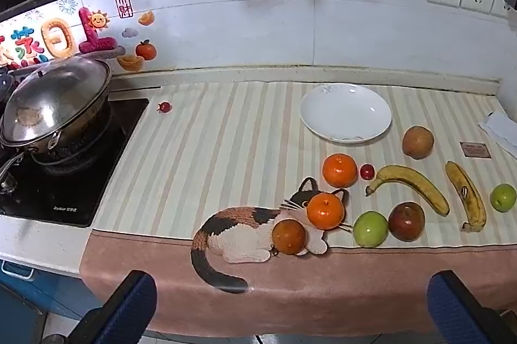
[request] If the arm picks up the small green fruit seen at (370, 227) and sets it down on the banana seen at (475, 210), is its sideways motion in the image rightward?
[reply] yes
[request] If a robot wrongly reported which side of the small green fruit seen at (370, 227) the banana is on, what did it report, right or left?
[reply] left
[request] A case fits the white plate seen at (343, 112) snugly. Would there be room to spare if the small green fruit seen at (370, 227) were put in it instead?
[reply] yes
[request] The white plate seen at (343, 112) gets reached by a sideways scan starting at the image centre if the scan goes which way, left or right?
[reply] right
